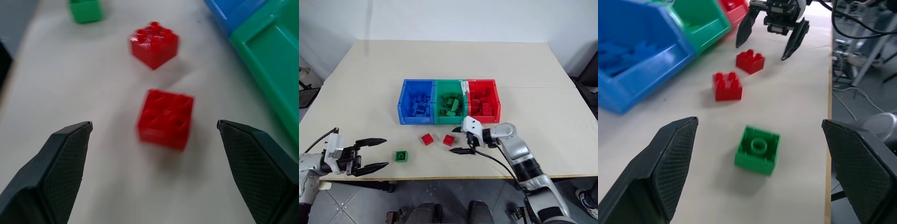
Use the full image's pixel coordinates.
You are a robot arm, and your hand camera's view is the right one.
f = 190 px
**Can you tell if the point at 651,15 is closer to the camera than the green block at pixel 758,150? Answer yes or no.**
no

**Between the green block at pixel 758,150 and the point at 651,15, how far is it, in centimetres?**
20.6

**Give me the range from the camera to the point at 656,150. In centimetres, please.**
6.4

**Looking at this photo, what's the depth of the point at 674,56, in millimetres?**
211

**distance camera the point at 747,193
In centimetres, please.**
14.2

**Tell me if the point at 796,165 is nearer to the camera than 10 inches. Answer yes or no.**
yes

